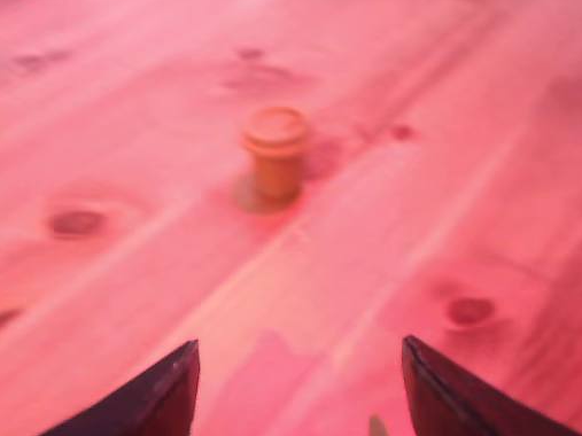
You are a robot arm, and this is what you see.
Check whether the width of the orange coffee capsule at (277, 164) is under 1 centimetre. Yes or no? No.
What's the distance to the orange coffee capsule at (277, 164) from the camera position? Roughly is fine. About 20 centimetres from the camera.
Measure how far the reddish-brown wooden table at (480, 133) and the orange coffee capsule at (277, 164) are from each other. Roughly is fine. About 11 centimetres.
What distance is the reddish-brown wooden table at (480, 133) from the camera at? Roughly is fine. 24 centimetres from the camera.
